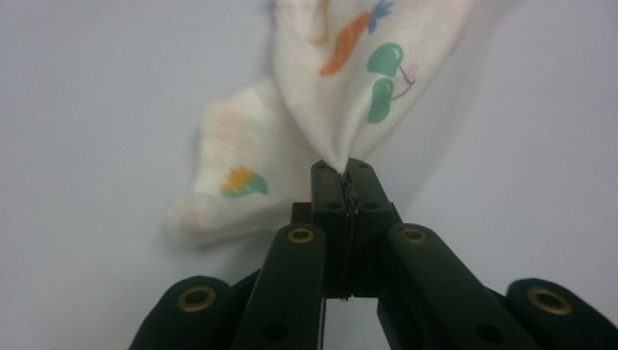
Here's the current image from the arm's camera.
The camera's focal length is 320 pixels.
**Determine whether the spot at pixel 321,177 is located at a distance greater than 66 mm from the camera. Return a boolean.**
True

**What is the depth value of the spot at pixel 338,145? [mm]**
110 mm.

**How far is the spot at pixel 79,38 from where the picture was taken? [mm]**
193 mm.

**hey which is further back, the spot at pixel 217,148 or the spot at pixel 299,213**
The spot at pixel 217,148.

